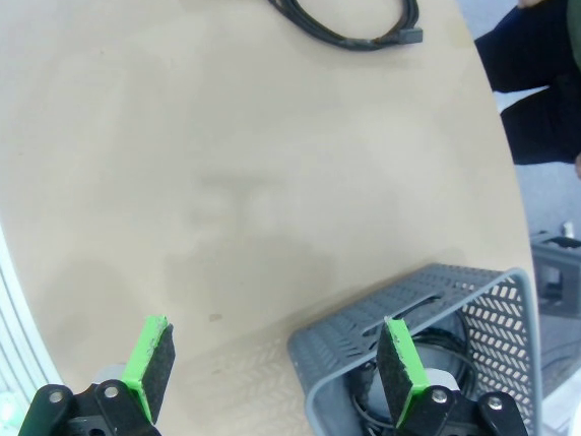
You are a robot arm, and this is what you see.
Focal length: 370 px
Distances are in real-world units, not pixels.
The estimated distance from the spot at pixel (x=556, y=100) to the spot at pixel (x=453, y=132) is 15.3 inches.
The spot at pixel (x=147, y=293) appears at a camera distance of 13.3 inches.
The direct distance between the spot at pixel (x=165, y=90) and the spot at pixel (x=147, y=293) works out to 7.9 inches.
The spot at pixel (x=433, y=363) sits 15.6 inches from the camera.
The distance of the spot at pixel (x=433, y=363) from the spot at pixel (x=362, y=390) is about 3.9 inches.
